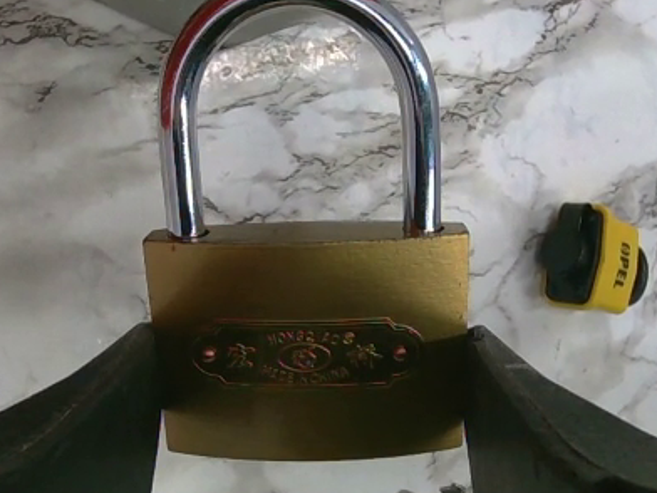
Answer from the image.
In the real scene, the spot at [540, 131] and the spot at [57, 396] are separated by 10.2 in, point to point.
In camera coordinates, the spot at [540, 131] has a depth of 12.0 in.
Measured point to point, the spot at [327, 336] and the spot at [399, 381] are 0.7 in apart.
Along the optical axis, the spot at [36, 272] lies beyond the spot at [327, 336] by 3.2 in.
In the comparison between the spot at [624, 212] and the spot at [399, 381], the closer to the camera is the spot at [399, 381].
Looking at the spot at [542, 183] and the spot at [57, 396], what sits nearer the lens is the spot at [57, 396].
